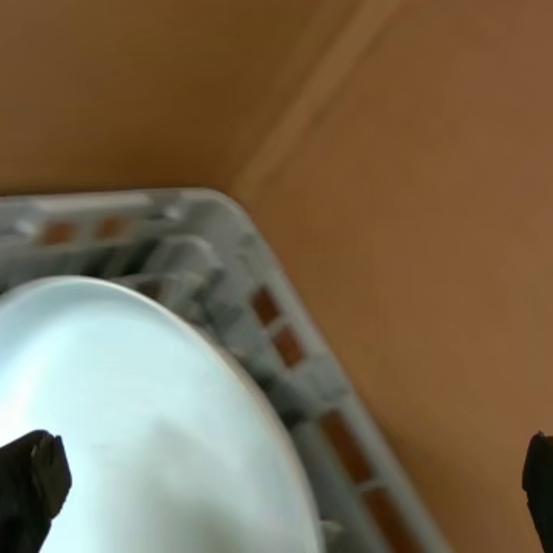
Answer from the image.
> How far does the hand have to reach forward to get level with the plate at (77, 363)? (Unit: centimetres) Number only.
13.5
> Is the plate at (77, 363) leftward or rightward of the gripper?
left
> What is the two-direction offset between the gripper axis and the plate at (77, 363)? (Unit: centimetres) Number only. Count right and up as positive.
(-11.0, -7.2)
